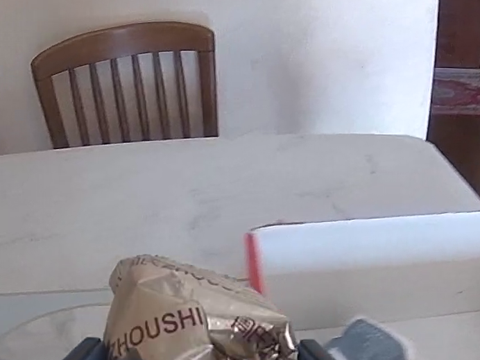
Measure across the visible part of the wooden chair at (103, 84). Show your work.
Actual size ≈ 43.5 cm
Opposite edges: (36, 90), (215, 76)
Apparent size = √((215 − 36)² + (90 − 76)²) = 180 px
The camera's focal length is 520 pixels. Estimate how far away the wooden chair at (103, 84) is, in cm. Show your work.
Distance = focal length × actual size / apparent size = 520 × 43.5 / 180 = 125.7 cm
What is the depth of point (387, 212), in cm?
54.9
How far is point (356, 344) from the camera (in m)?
0.340
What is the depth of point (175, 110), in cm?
130.6
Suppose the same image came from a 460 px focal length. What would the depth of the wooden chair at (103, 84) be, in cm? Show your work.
Distance = focal length × actual size / apparent size = 460 × 43.5 / 180 = 111.2 cm
